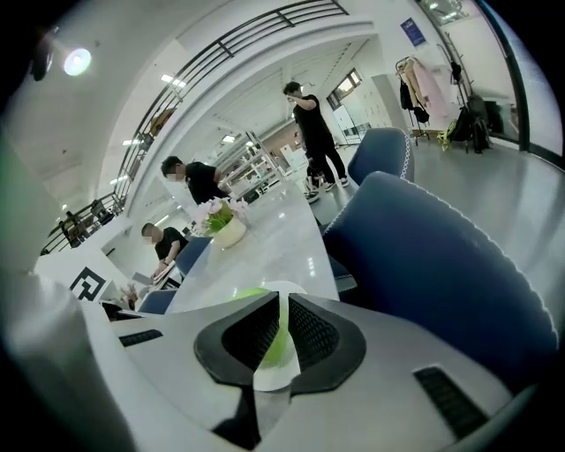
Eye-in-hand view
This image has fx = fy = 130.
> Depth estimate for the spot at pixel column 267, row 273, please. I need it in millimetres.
253 mm, roughly.
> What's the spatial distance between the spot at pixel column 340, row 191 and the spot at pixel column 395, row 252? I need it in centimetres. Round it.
Around 216 cm.
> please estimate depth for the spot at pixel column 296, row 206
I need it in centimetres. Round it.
The camera is 42 cm from the spot at pixel column 296, row 206.
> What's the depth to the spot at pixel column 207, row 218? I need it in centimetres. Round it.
That's 42 cm.
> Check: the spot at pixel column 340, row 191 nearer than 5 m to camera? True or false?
true
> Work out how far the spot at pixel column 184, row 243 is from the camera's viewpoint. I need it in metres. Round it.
That's 1.43 m.
